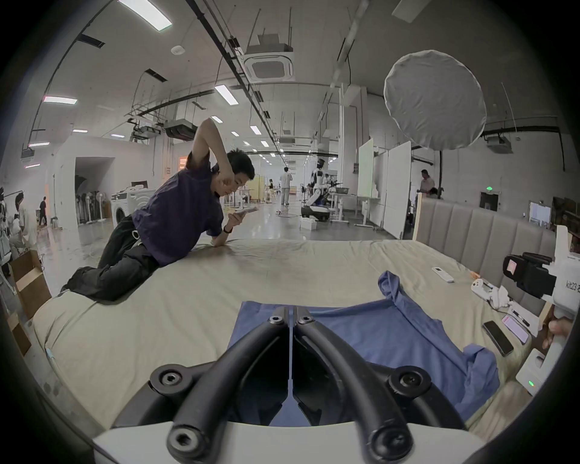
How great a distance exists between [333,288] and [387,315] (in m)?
0.199

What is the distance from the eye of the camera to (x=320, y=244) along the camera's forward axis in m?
0.965

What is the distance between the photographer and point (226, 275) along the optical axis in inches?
23.36

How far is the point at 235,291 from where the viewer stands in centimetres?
50.6

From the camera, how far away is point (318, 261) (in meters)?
0.743

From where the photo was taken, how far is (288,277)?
61.1cm

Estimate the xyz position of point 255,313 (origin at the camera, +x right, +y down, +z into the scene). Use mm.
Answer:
(-93, 214, 418)

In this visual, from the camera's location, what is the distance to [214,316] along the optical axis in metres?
0.390

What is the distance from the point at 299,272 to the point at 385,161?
3858mm

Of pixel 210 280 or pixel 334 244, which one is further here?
pixel 334 244

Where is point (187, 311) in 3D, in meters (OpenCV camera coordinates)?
(-0.285, 0.219, 0.391)

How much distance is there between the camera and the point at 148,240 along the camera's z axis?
588 mm

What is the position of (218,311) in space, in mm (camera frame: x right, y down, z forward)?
(-193, 214, 408)

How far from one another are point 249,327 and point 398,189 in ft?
11.234

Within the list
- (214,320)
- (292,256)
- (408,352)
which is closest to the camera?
(408,352)

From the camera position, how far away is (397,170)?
2817 millimetres

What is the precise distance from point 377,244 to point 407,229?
234.6 cm

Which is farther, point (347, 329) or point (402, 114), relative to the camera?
point (402, 114)

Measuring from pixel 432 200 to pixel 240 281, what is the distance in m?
1.333

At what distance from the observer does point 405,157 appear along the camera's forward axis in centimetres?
243.6

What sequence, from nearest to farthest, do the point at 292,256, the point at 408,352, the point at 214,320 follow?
the point at 408,352 → the point at 214,320 → the point at 292,256

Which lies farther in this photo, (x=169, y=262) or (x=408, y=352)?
(x=169, y=262)

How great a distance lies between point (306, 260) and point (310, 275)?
13.2cm
